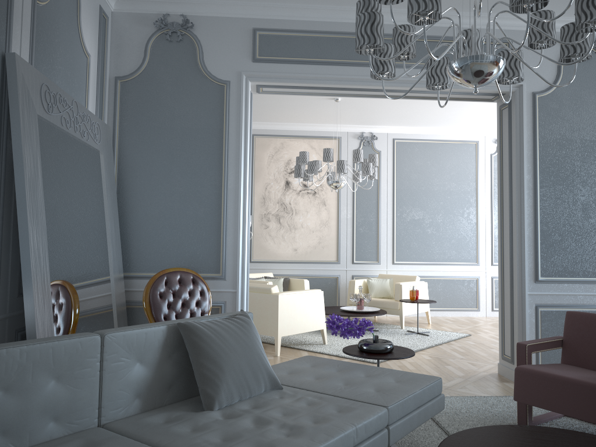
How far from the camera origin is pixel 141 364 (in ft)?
6.30

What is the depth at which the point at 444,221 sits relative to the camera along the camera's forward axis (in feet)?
24.8

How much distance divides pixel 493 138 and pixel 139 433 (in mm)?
7148

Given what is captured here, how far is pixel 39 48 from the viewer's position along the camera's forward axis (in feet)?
8.35

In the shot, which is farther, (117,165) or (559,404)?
(117,165)

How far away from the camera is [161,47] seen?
3745 mm

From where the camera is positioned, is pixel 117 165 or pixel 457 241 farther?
pixel 457 241

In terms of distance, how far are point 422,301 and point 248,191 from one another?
2.92 meters

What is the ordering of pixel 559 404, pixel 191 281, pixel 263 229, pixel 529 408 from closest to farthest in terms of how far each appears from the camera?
pixel 559 404
pixel 529 408
pixel 191 281
pixel 263 229

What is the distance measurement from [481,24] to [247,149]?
202 cm

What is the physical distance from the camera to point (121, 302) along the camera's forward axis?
3.43 m

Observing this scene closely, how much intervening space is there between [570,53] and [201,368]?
1954mm

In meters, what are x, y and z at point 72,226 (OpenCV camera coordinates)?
(-1.19, 0.06, 2.71)

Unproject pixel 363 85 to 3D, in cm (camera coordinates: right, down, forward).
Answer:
(49, -96, 385)

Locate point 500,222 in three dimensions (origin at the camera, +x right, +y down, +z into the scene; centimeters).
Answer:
(161, 6, 410)

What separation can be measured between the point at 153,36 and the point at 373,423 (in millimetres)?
3060

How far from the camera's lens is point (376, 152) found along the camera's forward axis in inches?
297

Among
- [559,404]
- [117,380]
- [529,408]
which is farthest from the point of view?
[529,408]

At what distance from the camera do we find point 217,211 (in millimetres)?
3704

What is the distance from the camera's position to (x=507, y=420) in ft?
9.67

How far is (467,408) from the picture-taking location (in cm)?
315

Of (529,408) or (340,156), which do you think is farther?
(340,156)

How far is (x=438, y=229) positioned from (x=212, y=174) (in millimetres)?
4686
